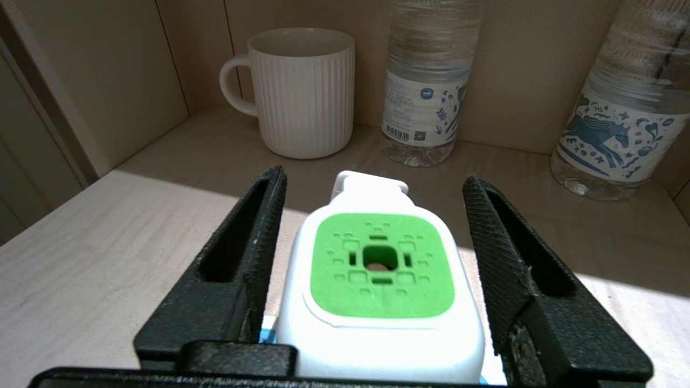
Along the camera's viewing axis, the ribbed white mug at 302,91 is 282 mm out.
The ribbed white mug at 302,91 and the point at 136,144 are 173 mm apart.
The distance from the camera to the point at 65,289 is 209 mm.
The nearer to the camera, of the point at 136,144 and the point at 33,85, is the point at 33,85.
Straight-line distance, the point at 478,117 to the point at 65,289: 352 mm.
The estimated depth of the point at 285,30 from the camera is 324 mm.
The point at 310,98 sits 286 mm from the camera.
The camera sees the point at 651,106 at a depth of 229 mm.
